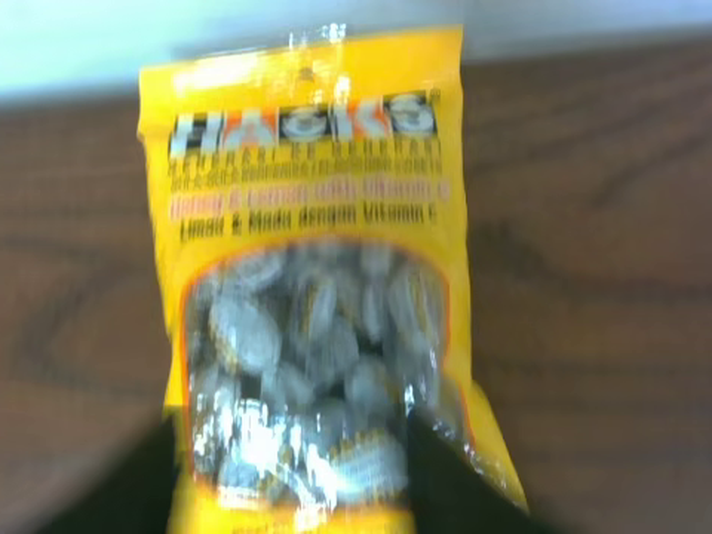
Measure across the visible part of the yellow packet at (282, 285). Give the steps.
Real size ≈ 9.2 cm
Endpoints: (163, 295), (466, 271)
Apparent size = √((466 - 163)² + (295 - 271)²) = 304 px
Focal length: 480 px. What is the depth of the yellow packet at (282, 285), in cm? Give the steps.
Depth = focal length · real size / apparent size = 480 · 9.2 / 304 = 14.5 cm
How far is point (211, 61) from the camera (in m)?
0.175
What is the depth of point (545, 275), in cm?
17.0
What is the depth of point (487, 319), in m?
0.167
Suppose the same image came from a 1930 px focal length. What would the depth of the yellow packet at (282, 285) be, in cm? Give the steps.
Depth = focal length · real size / apparent size = 1930 · 9.2 / 304 = 58.4 cm
